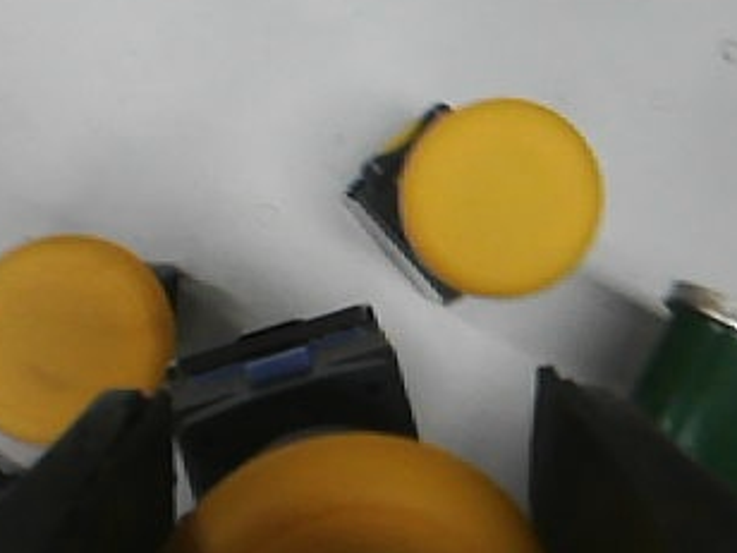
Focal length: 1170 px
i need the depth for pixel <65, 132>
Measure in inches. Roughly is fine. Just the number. 11
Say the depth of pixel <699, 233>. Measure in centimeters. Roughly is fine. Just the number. 30
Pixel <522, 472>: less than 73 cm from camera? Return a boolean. True
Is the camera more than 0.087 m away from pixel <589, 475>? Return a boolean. True
